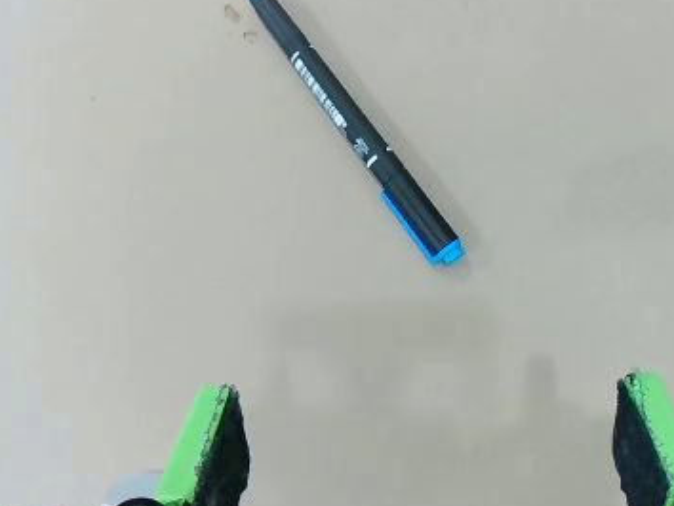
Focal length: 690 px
pixel [410, 341] / pixel [564, 122] distance (inches): 3.7
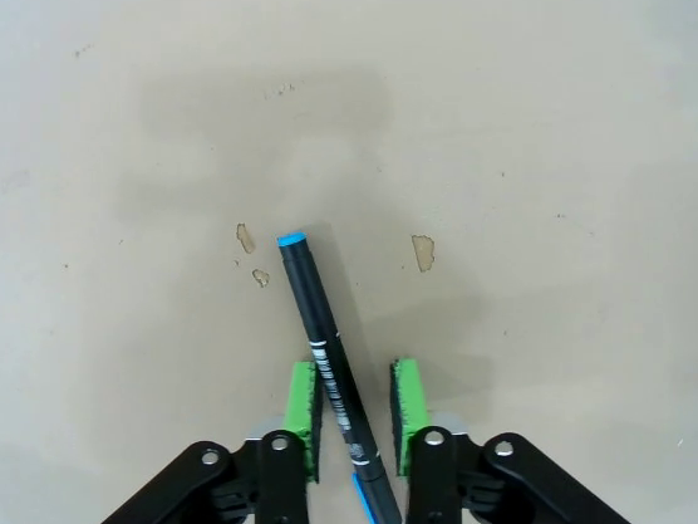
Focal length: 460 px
pixel [298, 74] / pixel [192, 179] distance (inches): 1.8
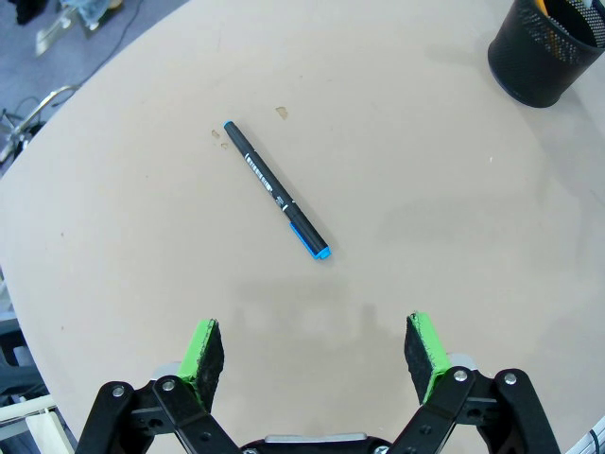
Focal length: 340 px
pixel [292, 287] / pixel [29, 107] distance (inches): 73.0
